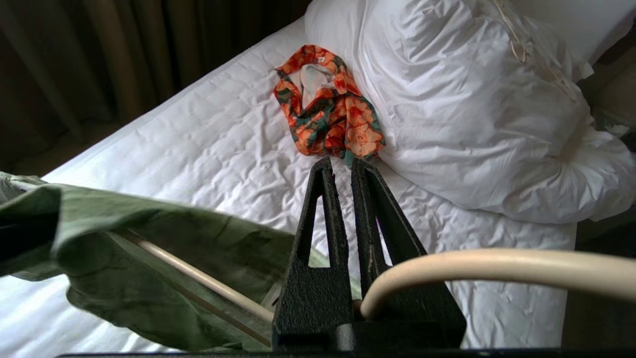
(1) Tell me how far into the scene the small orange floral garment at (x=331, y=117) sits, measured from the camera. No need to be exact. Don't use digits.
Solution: Thirty-three inches.
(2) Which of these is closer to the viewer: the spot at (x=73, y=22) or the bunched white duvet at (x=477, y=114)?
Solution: The bunched white duvet at (x=477, y=114).
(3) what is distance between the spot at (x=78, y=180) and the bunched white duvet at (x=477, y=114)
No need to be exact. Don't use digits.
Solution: Thirty-seven inches.
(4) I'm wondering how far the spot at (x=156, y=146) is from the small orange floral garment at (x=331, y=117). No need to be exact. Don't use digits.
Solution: Eighteen inches.
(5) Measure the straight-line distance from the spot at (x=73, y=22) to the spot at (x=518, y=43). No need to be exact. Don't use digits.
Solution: Sixty-two inches.
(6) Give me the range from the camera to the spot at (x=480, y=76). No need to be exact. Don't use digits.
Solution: Twenty-nine inches.
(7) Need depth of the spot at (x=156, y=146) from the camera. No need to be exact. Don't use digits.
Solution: Thirty-one inches.
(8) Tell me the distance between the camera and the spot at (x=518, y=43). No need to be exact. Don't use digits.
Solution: Thirty inches.
